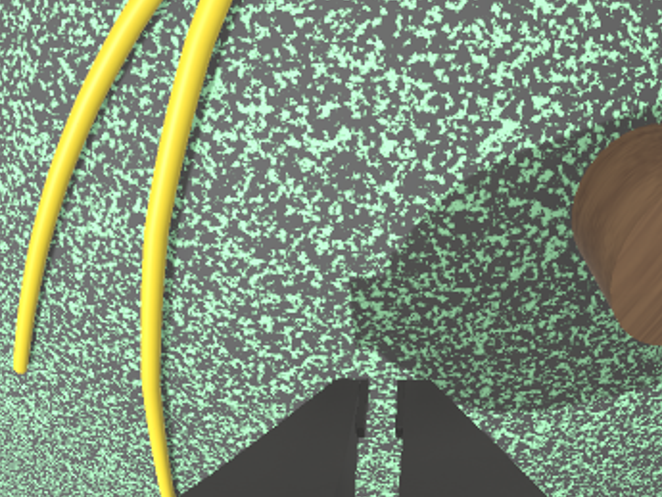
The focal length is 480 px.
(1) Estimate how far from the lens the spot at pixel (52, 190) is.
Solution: 111 millimeters
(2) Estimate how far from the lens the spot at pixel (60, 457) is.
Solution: 202 millimeters
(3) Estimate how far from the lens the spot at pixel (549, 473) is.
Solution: 156 millimeters
